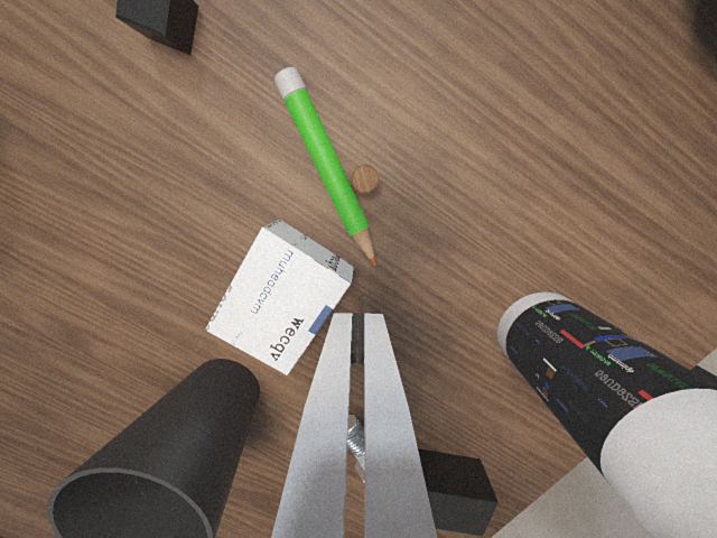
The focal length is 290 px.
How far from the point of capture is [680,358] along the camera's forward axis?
0.24 m

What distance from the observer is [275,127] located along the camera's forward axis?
0.20m

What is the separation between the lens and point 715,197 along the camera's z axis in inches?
8.07

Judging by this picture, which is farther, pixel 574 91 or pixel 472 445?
pixel 472 445

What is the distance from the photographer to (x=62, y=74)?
0.631 ft

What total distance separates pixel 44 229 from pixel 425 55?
12.10 inches

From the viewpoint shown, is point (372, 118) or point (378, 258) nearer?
point (372, 118)

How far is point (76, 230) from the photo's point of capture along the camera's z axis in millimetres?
223

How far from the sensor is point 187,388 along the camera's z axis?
210mm

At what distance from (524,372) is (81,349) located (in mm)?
365

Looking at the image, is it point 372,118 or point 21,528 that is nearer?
point 372,118

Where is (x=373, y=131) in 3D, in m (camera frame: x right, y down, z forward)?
(0.010, -0.094, 0.198)

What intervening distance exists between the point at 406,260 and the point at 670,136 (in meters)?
0.19

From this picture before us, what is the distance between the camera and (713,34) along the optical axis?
0.18m

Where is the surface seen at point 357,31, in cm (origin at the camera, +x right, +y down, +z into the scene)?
(0.0, -14.9, 18.1)

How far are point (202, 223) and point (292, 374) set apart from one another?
14.7 cm

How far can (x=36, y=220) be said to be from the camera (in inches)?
8.73
